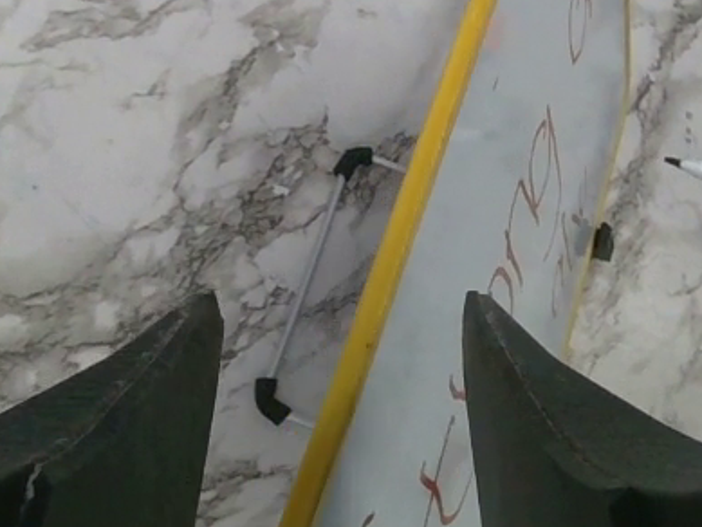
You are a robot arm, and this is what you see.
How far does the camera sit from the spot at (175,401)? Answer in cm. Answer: 11.3 centimeters
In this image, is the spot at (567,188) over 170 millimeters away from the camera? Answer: yes
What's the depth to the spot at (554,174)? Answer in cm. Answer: 31.3 centimeters
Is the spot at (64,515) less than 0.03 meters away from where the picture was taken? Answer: no
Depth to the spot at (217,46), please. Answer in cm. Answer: 43.6 centimeters
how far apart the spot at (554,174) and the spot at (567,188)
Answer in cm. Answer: 4.0 centimeters
